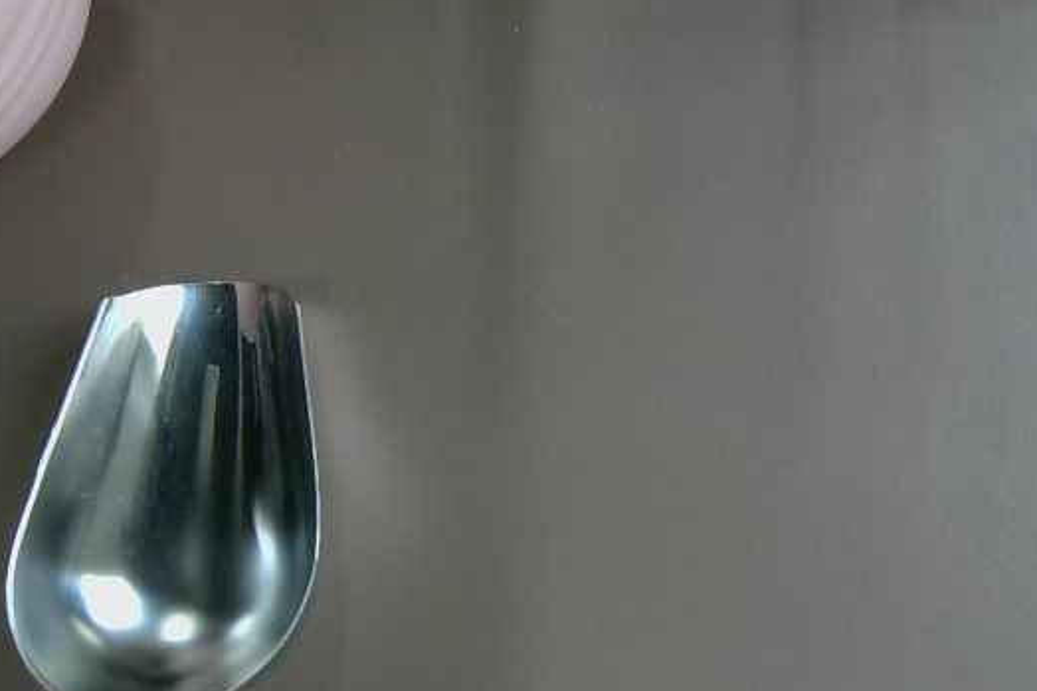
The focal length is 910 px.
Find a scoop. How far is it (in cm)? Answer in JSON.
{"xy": [165, 505], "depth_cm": 30.3}
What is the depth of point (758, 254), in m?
0.33
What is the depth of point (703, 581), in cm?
32.1
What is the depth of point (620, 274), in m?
0.33
